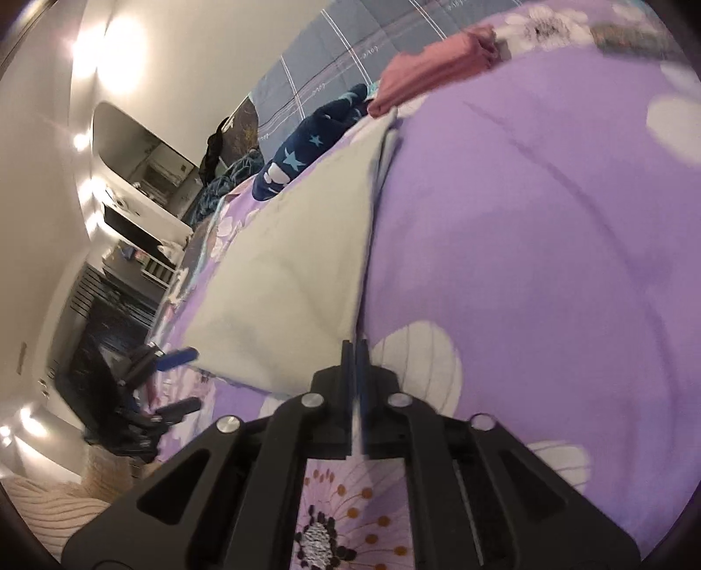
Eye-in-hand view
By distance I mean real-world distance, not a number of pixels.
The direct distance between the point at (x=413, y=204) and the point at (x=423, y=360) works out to 0.10 m.
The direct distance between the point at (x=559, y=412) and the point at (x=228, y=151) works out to 1.69 m.
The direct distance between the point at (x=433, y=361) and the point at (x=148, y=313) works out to 5.59 m.
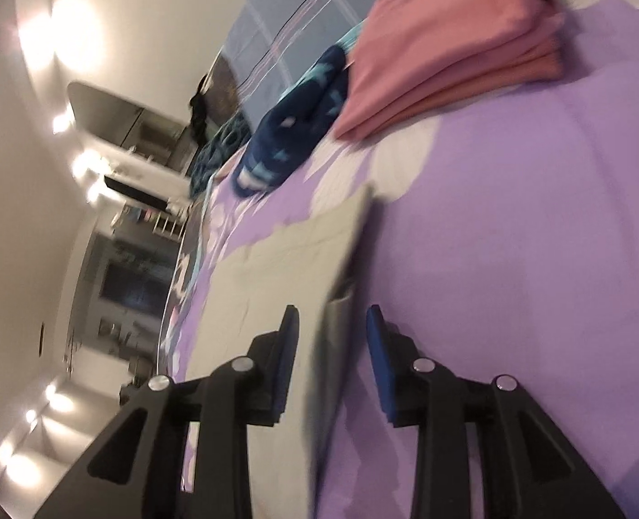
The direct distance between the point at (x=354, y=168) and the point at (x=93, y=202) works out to 5.37 m.
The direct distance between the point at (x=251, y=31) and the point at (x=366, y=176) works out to 1.00 m.
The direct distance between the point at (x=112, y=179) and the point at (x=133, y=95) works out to 2.21 m.
